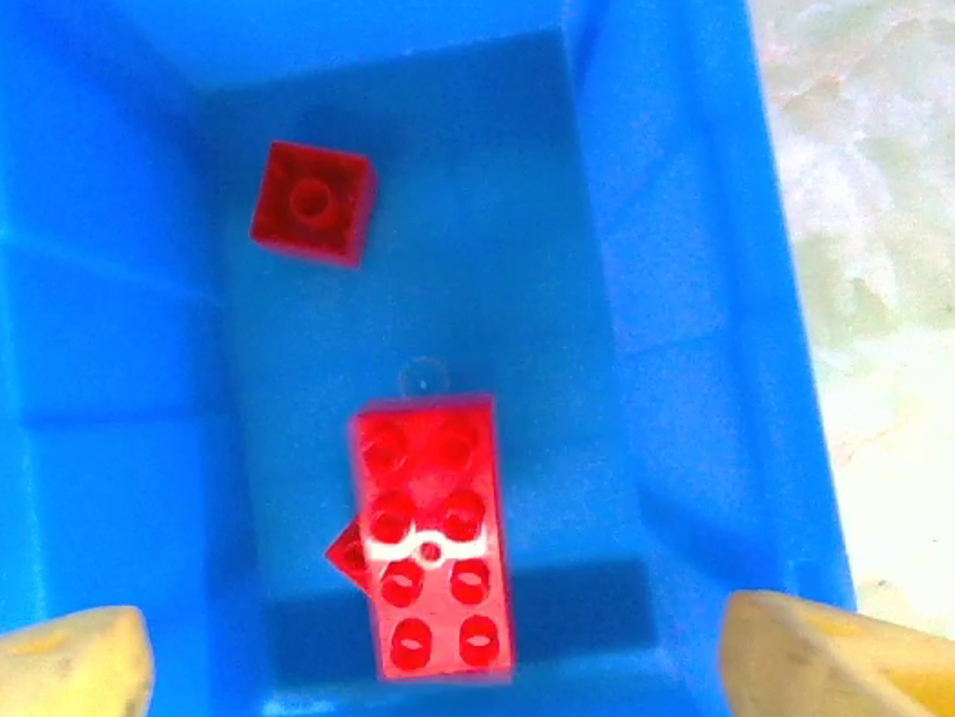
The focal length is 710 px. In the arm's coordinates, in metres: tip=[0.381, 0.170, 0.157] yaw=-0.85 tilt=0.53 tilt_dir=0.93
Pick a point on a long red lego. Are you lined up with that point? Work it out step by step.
Long red lego: pixel (425, 458)
Where the gripper would land: (472, 532)
Offset right in the image ~ -0.011 m
Offset up in the image ~ 0.018 m
Image right, in the arm's axes = (cos(yaw), sin(yaw)) = (cos(-0.85), sin(-0.85)) = (0.660, -0.751)
Image up, in the arm's axes = (-sin(yaw), cos(yaw)) = (0.751, 0.660)
Move = offset right * image right + offset up * image up = -0.011 * (0.660, -0.751) + 0.018 * (0.751, 0.660) = (0.006, 0.020) m
Target = tip + move = (0.381, 0.170) + (0.006, 0.020) = (0.387, 0.190) m
Length of the move = sqrt(0.006**2 + 0.020**2) = 0.021 m
Lined up (within 0.02 m)? 0.021 >= 0.02, so no
